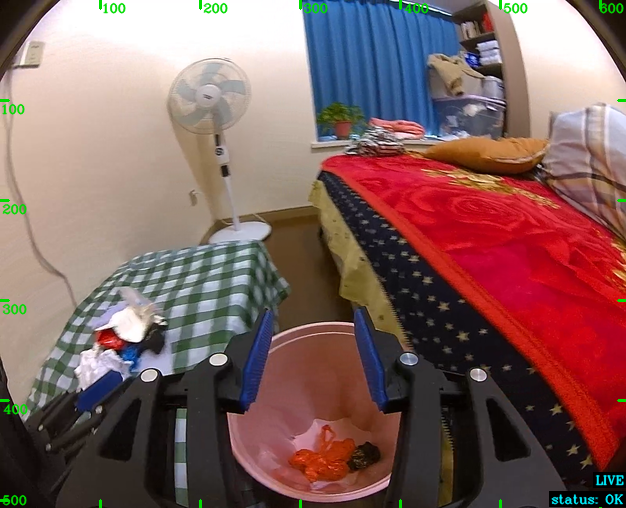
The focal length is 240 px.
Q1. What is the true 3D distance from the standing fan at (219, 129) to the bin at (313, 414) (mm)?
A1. 1351

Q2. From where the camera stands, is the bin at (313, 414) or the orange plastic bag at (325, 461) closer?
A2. orange plastic bag

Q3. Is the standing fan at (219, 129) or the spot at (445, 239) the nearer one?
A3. spot at (445, 239)

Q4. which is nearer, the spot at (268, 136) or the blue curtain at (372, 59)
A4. spot at (268, 136)

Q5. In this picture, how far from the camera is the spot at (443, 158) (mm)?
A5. 738

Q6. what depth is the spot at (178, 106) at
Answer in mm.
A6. 916

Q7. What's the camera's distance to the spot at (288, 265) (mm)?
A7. 1177

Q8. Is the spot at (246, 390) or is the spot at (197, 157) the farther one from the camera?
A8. spot at (197, 157)

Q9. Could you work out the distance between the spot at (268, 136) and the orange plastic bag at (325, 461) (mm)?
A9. 1579

